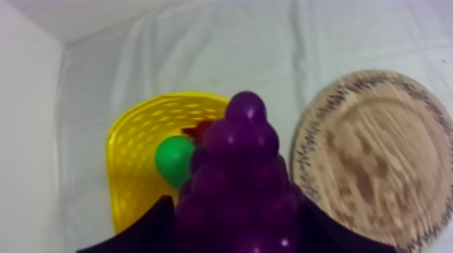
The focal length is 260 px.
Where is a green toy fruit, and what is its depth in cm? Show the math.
Position in the image: (173, 158)
Opposite edges: (168, 182), (177, 135)
Span in the image = √((177 - 168)² + (182 - 135)²) = 48 px
Real span ≈ 7.3 cm
Depth = focal length × real span / span in the image = 260 × 7.3 / 48 = 39.5 cm
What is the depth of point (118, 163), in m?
0.34
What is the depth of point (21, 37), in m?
0.38
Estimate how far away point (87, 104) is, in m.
0.48
